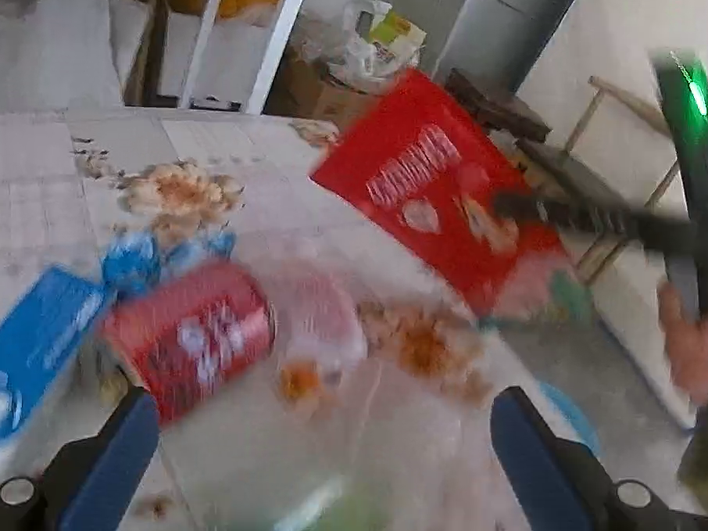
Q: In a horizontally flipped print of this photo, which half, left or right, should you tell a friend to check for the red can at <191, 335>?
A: right
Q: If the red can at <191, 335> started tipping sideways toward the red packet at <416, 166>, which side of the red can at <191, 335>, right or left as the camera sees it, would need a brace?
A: right
